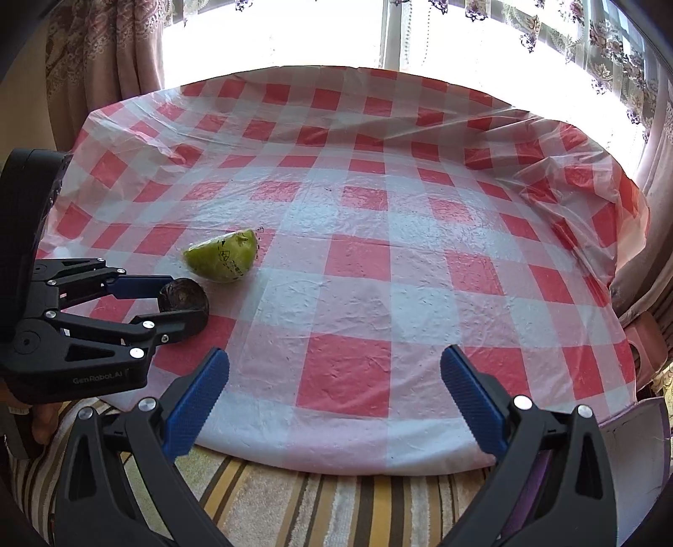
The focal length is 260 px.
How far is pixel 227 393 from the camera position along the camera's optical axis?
14.4 cm

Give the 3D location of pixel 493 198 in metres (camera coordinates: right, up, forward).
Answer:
(0.255, 0.127, 0.349)

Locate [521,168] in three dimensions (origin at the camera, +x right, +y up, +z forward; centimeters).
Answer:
(34.8, 20.4, 36.2)

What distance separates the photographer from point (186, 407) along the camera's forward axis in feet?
0.221

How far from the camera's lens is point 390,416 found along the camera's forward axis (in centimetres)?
13.8

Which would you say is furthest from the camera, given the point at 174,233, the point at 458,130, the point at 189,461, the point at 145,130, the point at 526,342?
the point at 458,130

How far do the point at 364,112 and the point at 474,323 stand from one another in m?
0.472

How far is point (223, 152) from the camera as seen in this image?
0.421m

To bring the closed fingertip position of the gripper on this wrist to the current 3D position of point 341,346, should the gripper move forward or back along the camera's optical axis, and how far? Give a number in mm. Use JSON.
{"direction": "forward", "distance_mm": 43}

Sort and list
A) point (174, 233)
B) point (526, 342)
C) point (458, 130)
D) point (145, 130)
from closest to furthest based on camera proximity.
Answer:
1. point (526, 342)
2. point (174, 233)
3. point (145, 130)
4. point (458, 130)

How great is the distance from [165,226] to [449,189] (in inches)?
15.64

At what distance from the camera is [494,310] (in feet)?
0.639

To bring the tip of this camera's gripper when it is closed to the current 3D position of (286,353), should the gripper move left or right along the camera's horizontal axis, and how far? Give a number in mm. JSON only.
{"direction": "left", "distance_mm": 34}

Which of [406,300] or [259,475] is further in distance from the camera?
[406,300]

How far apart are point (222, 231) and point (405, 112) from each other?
0.446 metres

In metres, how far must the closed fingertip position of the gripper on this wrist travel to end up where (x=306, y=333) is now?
0.054

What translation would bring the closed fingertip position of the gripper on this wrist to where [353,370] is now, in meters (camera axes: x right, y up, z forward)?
(0.011, -0.024, 0.031)

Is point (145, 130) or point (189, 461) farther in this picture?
point (145, 130)

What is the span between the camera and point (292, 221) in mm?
271

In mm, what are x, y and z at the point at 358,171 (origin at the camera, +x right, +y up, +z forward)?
(34, 160, 371)

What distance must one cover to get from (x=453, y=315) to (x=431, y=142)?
41.3 cm

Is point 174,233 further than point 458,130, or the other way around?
point 458,130

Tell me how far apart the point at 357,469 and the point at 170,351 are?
0.152 metres

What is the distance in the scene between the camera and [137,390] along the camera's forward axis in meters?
0.132

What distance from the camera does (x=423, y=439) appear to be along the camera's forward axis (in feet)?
0.412

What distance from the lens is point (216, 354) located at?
97mm

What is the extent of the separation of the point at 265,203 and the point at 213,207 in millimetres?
69
